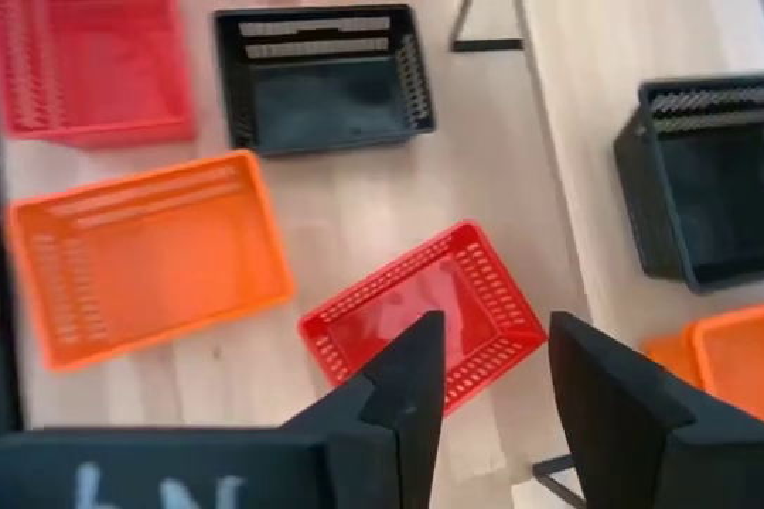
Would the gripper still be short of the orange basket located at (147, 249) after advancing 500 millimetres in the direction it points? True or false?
False.
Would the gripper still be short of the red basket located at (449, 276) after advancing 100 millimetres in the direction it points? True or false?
True.
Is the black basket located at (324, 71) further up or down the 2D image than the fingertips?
Up.
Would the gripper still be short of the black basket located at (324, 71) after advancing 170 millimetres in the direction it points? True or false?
True.
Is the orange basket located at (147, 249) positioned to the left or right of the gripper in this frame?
Left.
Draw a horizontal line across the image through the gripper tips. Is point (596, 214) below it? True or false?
False.
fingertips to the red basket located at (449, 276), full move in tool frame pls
11 millimetres to the left, 102 millimetres down and 272 millimetres forward.
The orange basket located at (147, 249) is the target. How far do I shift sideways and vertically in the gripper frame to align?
242 millimetres to the left and 62 millimetres down.
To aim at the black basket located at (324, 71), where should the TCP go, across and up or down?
122 millimetres to the left and 66 millimetres up.
